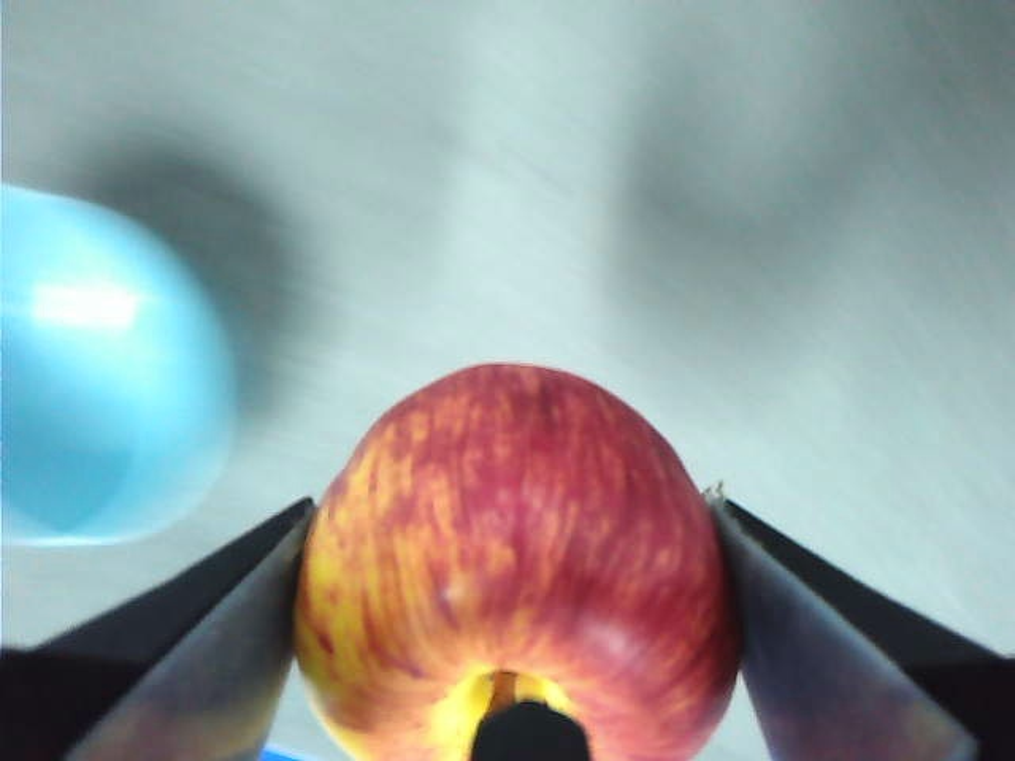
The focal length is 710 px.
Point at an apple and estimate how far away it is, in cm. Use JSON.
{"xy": [513, 539], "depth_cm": 9.4}
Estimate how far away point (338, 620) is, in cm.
9.8
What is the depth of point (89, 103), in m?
0.28
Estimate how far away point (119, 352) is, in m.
0.26
